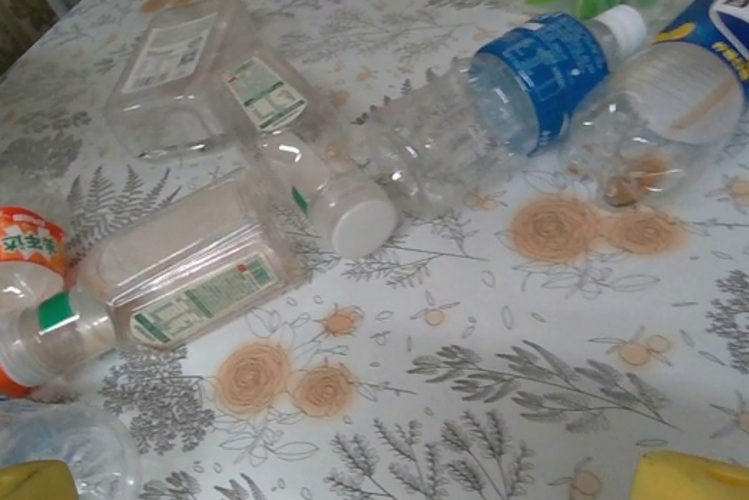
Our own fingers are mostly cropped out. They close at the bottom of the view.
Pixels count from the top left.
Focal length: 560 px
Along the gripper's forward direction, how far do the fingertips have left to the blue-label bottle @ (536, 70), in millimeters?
219 mm ahead.
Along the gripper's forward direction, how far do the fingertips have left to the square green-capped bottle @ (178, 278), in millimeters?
178 mm ahead.
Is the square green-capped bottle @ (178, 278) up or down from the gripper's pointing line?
It's down in the gripper's frame.
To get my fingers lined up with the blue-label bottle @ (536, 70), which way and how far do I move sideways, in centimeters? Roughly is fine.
9 cm right.
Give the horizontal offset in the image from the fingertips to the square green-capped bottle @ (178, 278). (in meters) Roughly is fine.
My estimate is 0.08 m left.
